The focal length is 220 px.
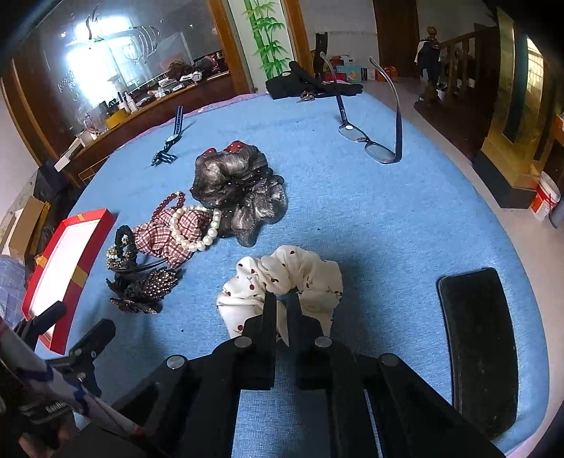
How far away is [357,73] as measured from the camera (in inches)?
108.64

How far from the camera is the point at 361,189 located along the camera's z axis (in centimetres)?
23.0

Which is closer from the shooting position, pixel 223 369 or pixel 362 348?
pixel 223 369

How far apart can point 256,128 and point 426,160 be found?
0.313m

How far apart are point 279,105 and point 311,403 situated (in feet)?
1.841

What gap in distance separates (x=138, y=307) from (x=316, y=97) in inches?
22.03

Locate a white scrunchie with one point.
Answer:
(282, 271)

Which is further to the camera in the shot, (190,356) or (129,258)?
(129,258)

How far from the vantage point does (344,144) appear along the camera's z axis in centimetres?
29.2

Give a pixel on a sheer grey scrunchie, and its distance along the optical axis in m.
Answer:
(240, 187), 0.214 m

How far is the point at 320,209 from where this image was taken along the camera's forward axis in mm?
224

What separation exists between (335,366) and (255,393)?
0.105 m

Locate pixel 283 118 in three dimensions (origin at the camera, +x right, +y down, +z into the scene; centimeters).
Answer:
(1.2, -25.6, 39.2)

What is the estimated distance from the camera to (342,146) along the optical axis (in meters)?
0.291

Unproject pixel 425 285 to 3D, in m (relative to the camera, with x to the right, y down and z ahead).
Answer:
(0.126, 0.036, 0.152)

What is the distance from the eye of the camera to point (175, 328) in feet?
0.572

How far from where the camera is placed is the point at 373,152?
0.269 m

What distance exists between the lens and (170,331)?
0.569ft

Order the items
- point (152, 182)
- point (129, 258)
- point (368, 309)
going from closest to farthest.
point (368, 309) < point (129, 258) < point (152, 182)
